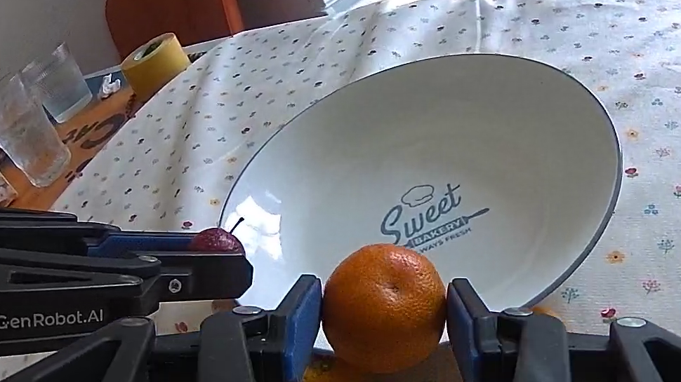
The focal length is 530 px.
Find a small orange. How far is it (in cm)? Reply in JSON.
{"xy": [385, 298], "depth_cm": 12.8}
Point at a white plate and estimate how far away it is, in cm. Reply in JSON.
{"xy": [482, 162], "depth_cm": 28.6}
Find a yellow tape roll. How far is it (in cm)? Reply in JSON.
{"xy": [159, 61], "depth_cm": 55.2}
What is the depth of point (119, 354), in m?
0.074
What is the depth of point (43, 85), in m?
0.618
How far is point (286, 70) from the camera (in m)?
0.487
